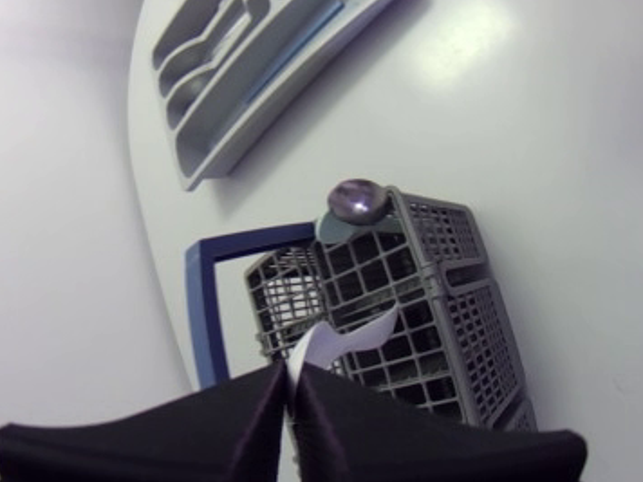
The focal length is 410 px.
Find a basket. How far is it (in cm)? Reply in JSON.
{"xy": [441, 313], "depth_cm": 20.1}
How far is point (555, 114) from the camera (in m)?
0.243
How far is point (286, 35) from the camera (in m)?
0.411
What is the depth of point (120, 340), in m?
0.602
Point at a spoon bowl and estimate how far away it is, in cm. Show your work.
Location: (358, 199)
Edges: (327, 202), (389, 202)
Apparent size = 389 - 327 = 62 px
Real size ~ 3.4 cm
Distance = focal length * real size / apparent size = 410 * 3.4 / 62 = 22.5 cm
